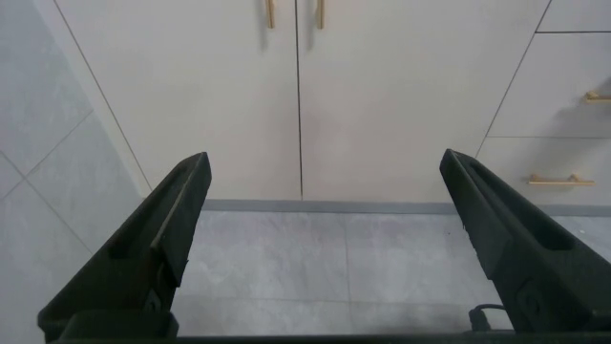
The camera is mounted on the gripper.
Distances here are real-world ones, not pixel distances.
Operator: The point at 213,53 is how far from the point at 431,257? Answer in a sentence.
Robot: The estimated distance from the point at 213,53 to the point at 431,257 is 73.9 cm.
Operator: how far apart the point at 20,37 and the point at 342,216
Answer in a sentence.
Robot: A straight line from the point at 20,37 to the point at 342,216 would be 81.8 cm long.
Operator: Depth to the point at 213,53, please. Answer in a sentence.
Robot: The point at 213,53 is at a depth of 57.3 cm.
Operator: Please tell me the depth of the point at 20,37 as seen from the camera. Answer in a sentence.
Robot: The z-distance from the camera to the point at 20,37 is 49.3 cm.
Operator: depth from camera for the point at 46,294
Answer in a sentence.
Robot: Measured from the camera, the point at 46,294 is 56.0 cm away.
Operator: Which of these is closer to the viewer: the point at 268,159 or the point at 394,106? Answer in a sentence.
Robot: When the point at 268,159 and the point at 394,106 are compared by distance to the camera, the closer is the point at 394,106.
Operator: Distance of the point at 268,159 relative to the point at 46,294? Answer in a sentence.
Robot: From the point at 46,294 to the point at 268,159 it is 50.6 cm.
Operator: Less than 100 cm between the lens and the point at 431,257?
Robot: Yes
